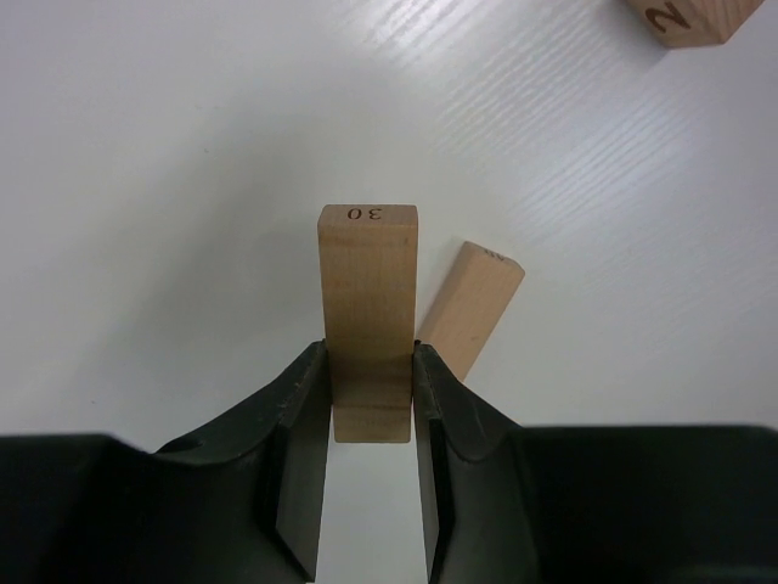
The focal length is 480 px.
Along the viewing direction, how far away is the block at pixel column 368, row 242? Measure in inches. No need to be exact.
5 inches
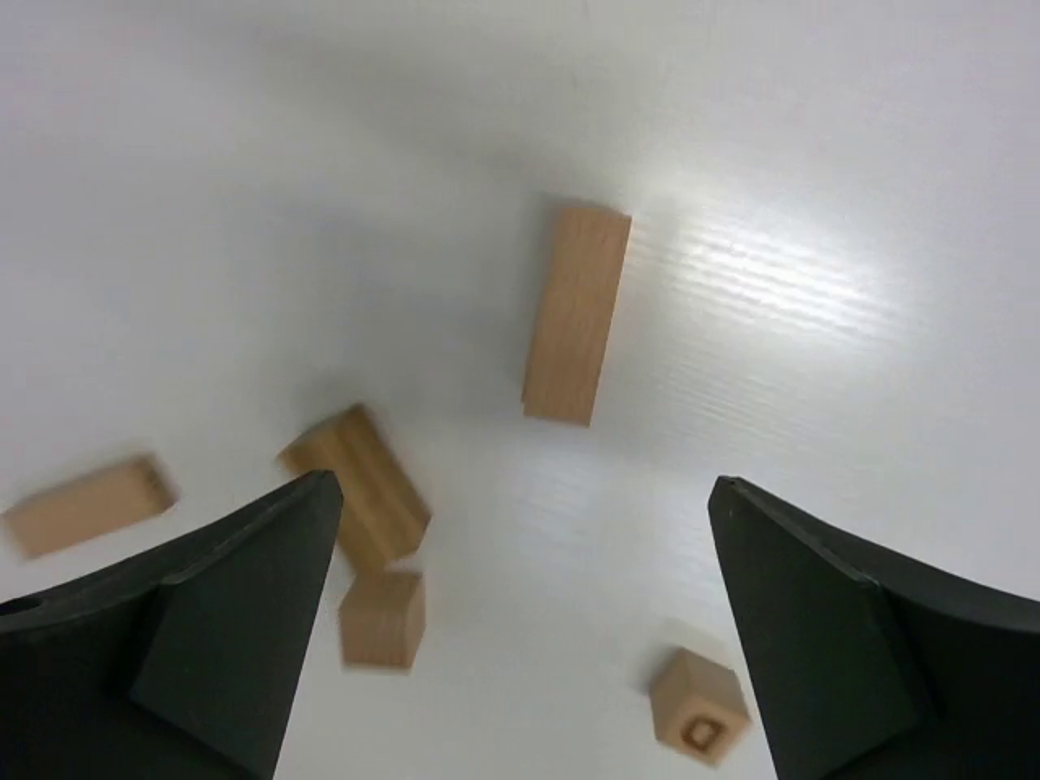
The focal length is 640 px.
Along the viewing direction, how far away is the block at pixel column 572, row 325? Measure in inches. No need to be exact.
8 inches
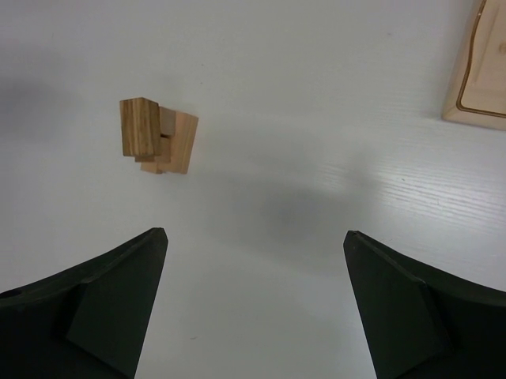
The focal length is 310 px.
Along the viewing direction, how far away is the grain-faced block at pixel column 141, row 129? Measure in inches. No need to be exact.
13 inches
